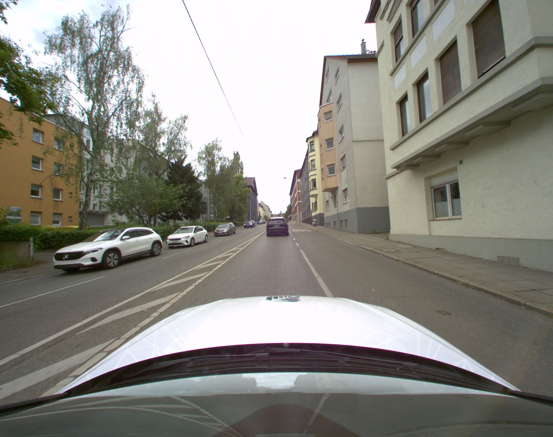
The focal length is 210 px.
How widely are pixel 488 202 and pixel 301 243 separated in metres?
8.54

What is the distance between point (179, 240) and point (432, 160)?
1469 cm

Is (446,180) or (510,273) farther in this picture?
(446,180)

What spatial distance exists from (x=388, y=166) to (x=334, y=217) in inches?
494

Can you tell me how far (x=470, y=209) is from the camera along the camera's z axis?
6.87m

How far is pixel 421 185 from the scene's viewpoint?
9189mm

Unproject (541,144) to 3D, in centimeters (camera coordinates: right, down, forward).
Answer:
(625, -173, 495)

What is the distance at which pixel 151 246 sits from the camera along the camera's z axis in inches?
420

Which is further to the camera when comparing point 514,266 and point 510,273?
point 514,266

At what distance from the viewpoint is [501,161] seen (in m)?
5.87

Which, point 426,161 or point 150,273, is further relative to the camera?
point 426,161

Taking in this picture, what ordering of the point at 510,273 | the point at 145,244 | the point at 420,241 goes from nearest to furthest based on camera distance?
1. the point at 510,273
2. the point at 420,241
3. the point at 145,244

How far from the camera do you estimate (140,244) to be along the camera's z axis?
988cm

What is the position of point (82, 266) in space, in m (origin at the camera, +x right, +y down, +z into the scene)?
(-7.22, 1.75, 7.53)

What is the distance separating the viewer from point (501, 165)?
586 centimetres

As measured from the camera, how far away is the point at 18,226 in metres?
9.43

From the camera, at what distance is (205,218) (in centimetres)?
5544

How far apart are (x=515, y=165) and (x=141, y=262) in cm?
1388

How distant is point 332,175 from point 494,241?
55.4 feet

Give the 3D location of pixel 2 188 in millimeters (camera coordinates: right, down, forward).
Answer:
(-24111, -2415, 17918)

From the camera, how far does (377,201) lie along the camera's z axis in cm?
1690

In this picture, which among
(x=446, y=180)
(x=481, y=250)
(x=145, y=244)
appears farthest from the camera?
(x=145, y=244)

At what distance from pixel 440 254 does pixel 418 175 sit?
374 cm
